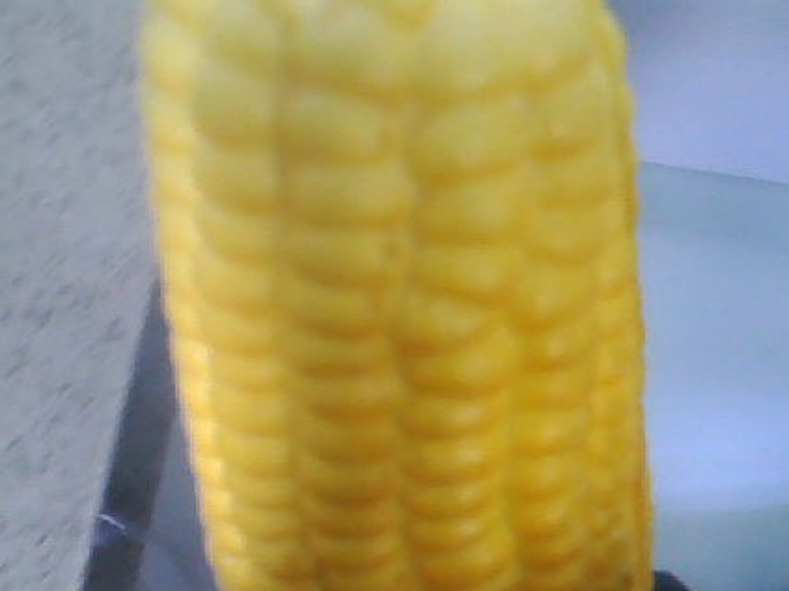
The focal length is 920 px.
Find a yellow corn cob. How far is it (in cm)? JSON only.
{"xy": [392, 181], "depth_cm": 7.1}
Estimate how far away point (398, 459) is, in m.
0.080
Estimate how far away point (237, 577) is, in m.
0.088
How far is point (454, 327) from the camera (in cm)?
7.6
